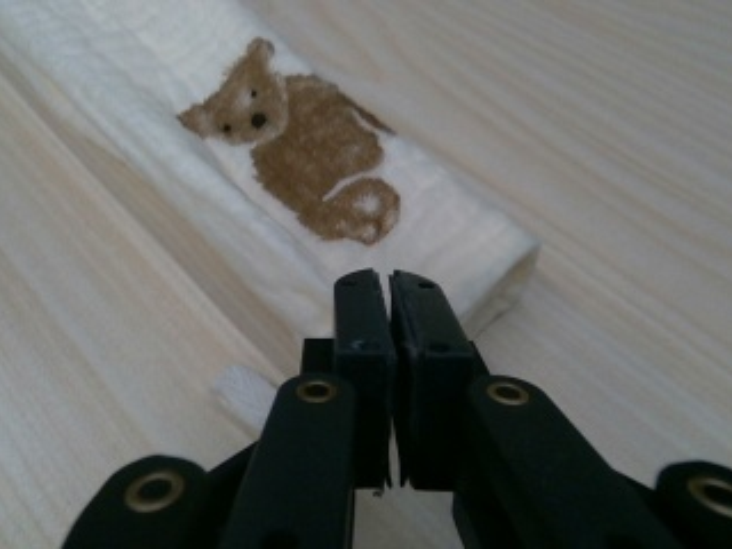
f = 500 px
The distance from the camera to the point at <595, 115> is 18 centimetres.
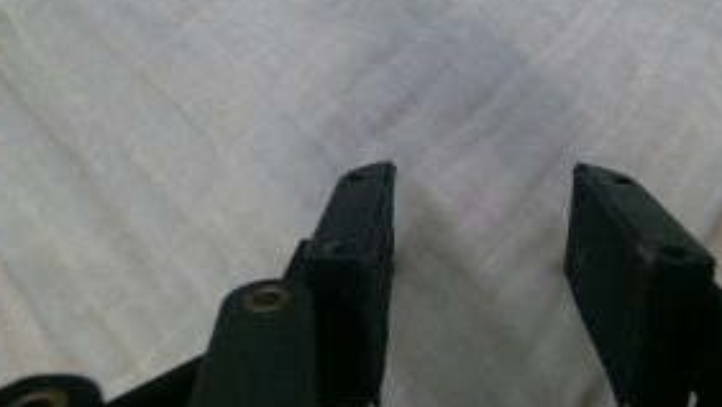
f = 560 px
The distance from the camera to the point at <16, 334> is 12 centimetres.
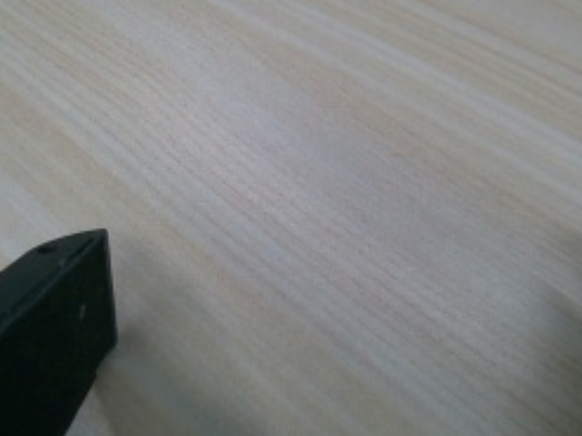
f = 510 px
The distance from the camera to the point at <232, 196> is 11 centimetres.
